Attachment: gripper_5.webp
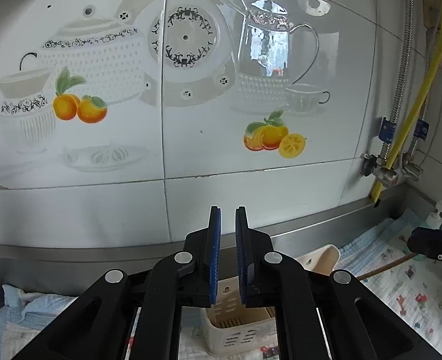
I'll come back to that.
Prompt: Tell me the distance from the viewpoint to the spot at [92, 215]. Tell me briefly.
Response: About 26.3 cm.

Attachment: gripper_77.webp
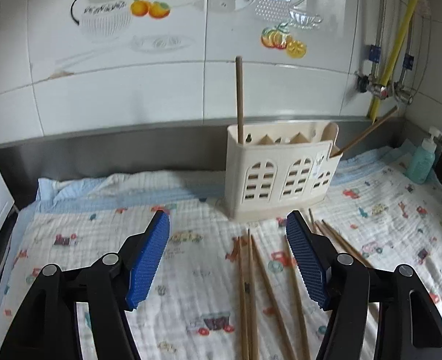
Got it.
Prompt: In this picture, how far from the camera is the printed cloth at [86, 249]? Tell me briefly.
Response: Around 28.8 cm.

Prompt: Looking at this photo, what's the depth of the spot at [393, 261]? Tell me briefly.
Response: Approximately 27.6 cm.

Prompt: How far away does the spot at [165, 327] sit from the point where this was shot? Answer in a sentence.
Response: The camera is 21.8 cm from the spot at [165, 327].

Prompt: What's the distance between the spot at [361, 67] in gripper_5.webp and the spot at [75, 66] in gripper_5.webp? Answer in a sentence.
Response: I get 39.1 cm.

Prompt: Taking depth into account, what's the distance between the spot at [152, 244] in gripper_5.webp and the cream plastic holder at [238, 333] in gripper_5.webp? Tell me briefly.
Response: Around 17.6 cm, point to point.

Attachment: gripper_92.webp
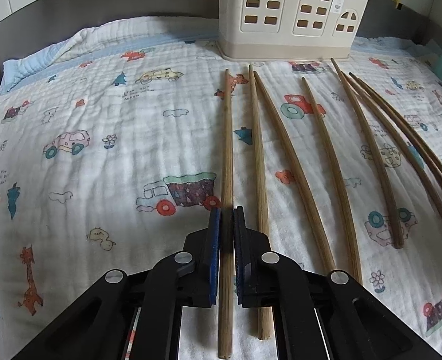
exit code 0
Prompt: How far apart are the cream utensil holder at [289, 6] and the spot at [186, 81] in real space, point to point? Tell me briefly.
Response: About 13.8 cm apart.

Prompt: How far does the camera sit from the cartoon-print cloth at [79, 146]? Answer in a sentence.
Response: It's about 15.8 cm away.

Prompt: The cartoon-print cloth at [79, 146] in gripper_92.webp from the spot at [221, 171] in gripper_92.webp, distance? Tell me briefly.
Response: Straight line: 11.9 cm.

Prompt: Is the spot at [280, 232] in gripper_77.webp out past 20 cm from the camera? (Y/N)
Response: Y

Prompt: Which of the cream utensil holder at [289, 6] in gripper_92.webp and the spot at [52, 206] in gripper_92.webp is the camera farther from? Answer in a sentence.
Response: The more distant is the cream utensil holder at [289, 6] in gripper_92.webp.

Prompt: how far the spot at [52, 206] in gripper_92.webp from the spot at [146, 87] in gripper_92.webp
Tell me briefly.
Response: Around 13.9 cm.

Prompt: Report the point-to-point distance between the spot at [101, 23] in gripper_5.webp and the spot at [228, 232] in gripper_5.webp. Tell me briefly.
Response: 32.8 cm or so.

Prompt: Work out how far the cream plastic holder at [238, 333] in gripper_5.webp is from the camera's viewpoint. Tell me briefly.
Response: Maybe 20.7 cm.

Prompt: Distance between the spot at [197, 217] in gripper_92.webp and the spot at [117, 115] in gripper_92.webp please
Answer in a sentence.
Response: That's roughly 11.7 cm.

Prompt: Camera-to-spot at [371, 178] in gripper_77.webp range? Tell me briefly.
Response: 45.9 cm.

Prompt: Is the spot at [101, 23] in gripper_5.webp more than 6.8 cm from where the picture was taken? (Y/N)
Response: Y

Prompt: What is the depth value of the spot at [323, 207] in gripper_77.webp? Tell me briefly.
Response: Depth: 38.7 cm.

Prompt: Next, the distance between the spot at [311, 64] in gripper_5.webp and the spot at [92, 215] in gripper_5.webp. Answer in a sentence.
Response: I get 35.1 cm.

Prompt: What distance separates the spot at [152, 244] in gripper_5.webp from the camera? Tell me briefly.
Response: About 31.4 cm.

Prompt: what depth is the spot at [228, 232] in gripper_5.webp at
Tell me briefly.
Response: Estimated at 34.8 cm.

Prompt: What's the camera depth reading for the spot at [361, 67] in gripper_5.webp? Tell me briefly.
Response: Approximately 27.1 cm.

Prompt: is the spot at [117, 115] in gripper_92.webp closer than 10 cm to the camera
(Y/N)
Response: N

